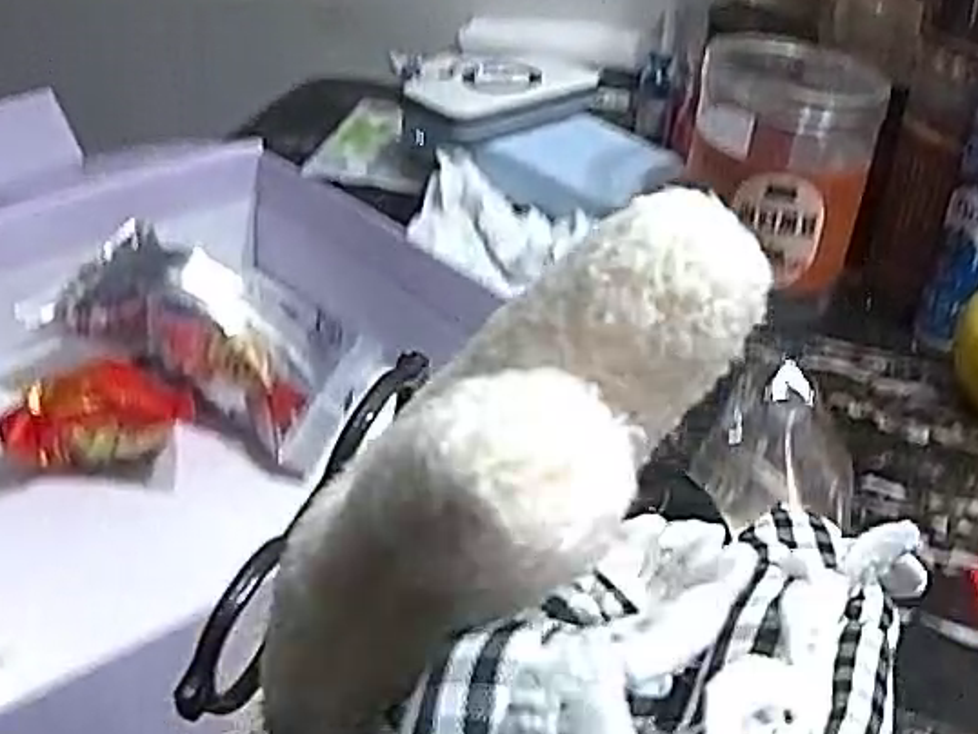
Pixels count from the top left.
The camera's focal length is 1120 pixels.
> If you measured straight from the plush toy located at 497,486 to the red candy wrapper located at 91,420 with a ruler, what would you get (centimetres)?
About 29.8 centimeters
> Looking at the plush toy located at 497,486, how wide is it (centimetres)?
About 1.7 centimeters
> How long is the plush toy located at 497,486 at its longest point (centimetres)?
About 5.7 centimeters
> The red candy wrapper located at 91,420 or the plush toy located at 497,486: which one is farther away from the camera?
The red candy wrapper
